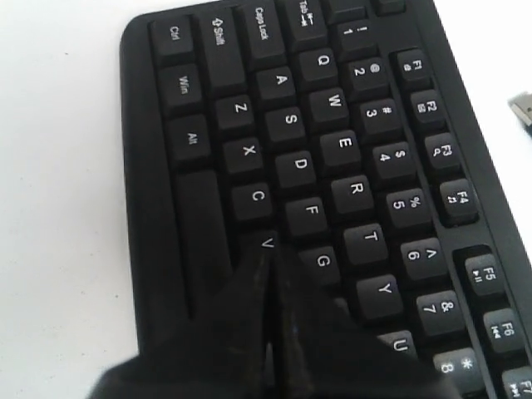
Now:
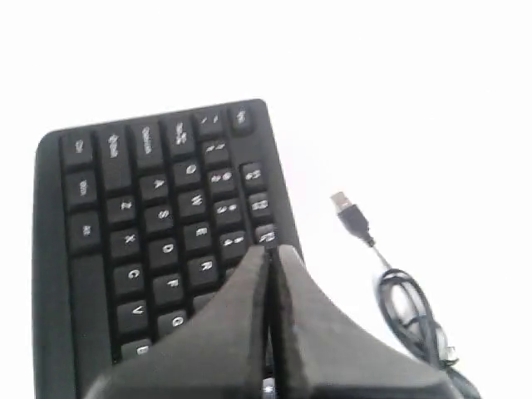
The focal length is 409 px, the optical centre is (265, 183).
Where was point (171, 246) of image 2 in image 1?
[305, 161]
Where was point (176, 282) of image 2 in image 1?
[316, 208]
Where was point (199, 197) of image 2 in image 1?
[337, 97]
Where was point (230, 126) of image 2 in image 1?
[373, 2]
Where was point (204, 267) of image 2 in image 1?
[353, 189]
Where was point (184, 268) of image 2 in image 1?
[326, 190]
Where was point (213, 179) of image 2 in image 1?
[355, 73]
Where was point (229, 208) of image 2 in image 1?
[381, 111]
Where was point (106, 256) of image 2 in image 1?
[220, 171]
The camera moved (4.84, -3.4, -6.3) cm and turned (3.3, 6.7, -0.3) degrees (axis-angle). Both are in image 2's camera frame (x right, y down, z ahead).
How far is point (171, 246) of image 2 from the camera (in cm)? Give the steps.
In image 1: (305, 161)
Lens distortion: small
Without the rotation = (305, 161) rotated by (-3.3, -6.7, 0.3) degrees = (257, 185)
Shift in x = 257 - 171 = 86 px
Pixels from centre = 257 - 265 = -8 px
Depth = (focal length · move right - pixels from centre · move ahead) / shift = (409 · 4.84 - (-8) · (-6.3)) / 86 = (1979.56 - 50.4) / 86 = 1929.16 / 86 = 22.4 cm
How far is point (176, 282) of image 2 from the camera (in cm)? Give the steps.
In image 1: (316, 208)
Lens distortion: small
Without the rotation = (316, 208) rotated by (-3.3, -6.7, 0.3) degrees = (268, 232)
Shift in x = 268 - 176 = 92 px
Pixels from centre = 268 - 265 = 3 px
Depth = (focal length · move right - pixels from centre · move ahead) / shift = (409 · 4.84 - 3 · (-6.3)) / 92 = (1979.56 - (-18.9)) / 92 = 1998.46 / 92 = 21.7 cm
